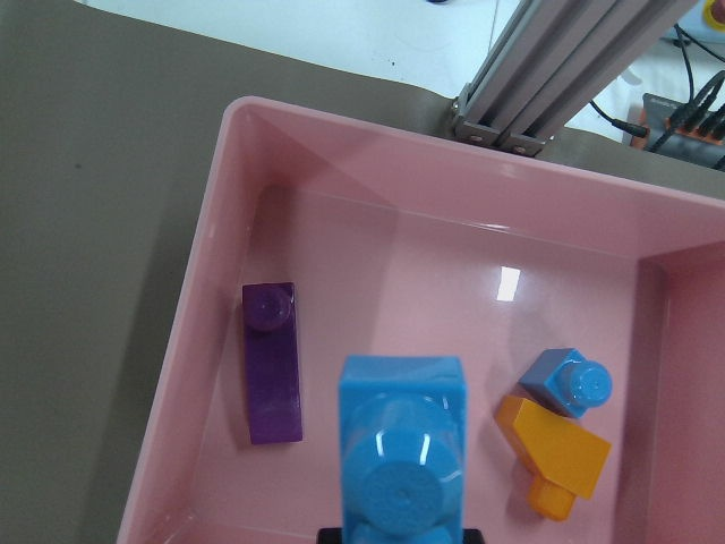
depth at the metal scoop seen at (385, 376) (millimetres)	Not in this picture
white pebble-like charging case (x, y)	Not in the image
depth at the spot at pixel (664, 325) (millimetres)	379
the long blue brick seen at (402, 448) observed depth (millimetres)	126
